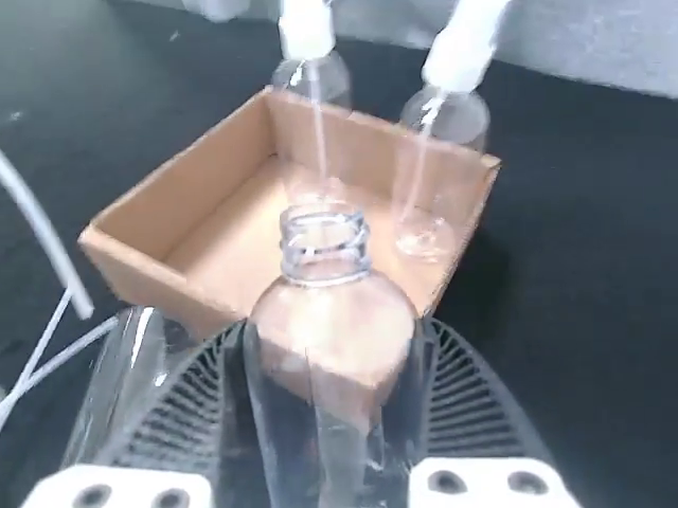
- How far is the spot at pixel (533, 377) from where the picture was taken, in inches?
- 8.7 inches
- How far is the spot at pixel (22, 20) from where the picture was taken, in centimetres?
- 44.5 centimetres
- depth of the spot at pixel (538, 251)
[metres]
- 0.264 metres
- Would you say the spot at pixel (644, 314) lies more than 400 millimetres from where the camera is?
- No
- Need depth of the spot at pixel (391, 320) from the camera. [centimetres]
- 10.8 centimetres
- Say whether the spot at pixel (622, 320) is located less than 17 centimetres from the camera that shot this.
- No
